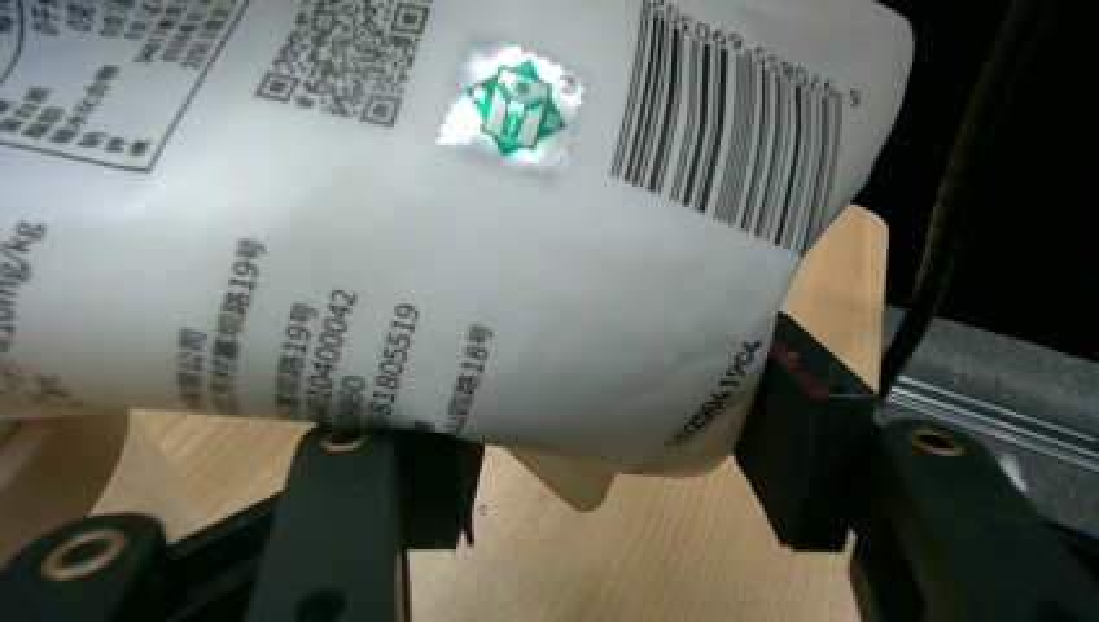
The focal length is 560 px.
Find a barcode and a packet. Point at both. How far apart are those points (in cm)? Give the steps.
Barcode: at (729, 133), depth ≈ 6.8 cm
Packet: at (418, 213), depth ≈ 6.3 cm
Gap across the image ≈ 3.8 cm
Depth gap = 6.8 - 6.3 = 0.5 cm
Straight-line distance = sqrt(gap across the image^2 + depth gap^2) = sqrt(3.8^2 + 0.5^2) = 3.8 cm
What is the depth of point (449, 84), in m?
0.065
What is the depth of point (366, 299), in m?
0.063
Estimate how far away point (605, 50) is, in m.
0.068
